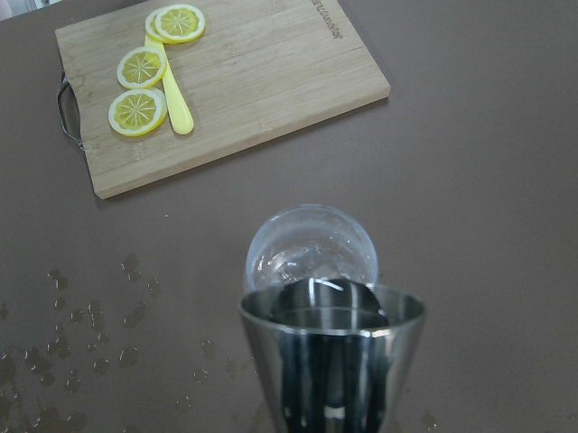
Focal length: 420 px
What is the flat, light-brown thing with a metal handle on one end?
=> a wooden cutting board
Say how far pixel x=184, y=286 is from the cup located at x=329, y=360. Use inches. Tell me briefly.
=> Estimated: 8.6 inches.
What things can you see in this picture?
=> A cutting board with lemon slices and a yellow-handled utensil, a clear cup and a shiny metal cup on a brown surface with water drops.
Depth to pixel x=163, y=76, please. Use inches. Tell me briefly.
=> About 18.1 inches.
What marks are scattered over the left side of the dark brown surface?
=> drops of water
